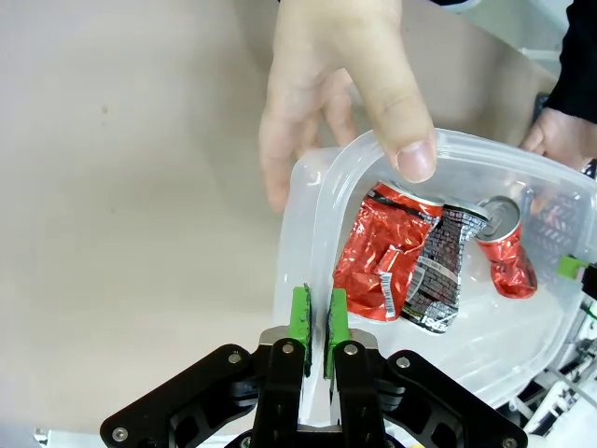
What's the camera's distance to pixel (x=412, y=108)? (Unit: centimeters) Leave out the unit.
12.7
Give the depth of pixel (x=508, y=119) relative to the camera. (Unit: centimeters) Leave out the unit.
38.3
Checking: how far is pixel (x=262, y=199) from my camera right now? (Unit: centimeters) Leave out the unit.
32.2
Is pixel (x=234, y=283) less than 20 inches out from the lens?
yes
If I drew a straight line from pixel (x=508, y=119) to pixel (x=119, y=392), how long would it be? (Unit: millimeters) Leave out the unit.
621
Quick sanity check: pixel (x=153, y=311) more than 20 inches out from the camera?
no
